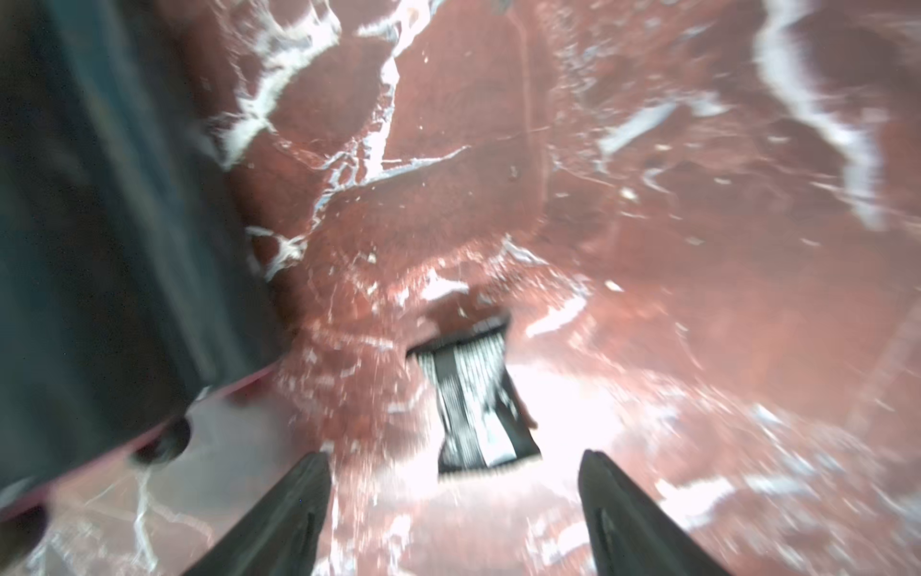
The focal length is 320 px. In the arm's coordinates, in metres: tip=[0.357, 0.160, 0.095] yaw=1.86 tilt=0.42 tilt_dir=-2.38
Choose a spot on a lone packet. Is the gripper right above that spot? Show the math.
Lone packet: at (472, 404)
Spot straight below the gripper: (477, 394)
Offset right in the image: about -0.003 m
Offset up in the image: about -0.005 m
Image right, in the arm's axes = (cos(yaw), sin(yaw)) = (cos(1.86), sin(1.86)) = (-0.285, 0.958)
Image up, in the arm's axes = (-sin(yaw), cos(yaw)) = (-0.958, -0.285)
Move = offset right * image right + offset up * image up = -0.003 * (-0.285, 0.958) + (-0.005) * (-0.958, -0.285) = (0.006, -0.001) m
Goal = tip + move = (0.357, 0.160) + (0.006, -0.001) = (0.363, 0.159) m
Length of the move = sqrt(0.006^2 + (-0.001)^2) = 0.006 m
Lined up (within 0.02 m)? 0.006 < 0.02, so yes
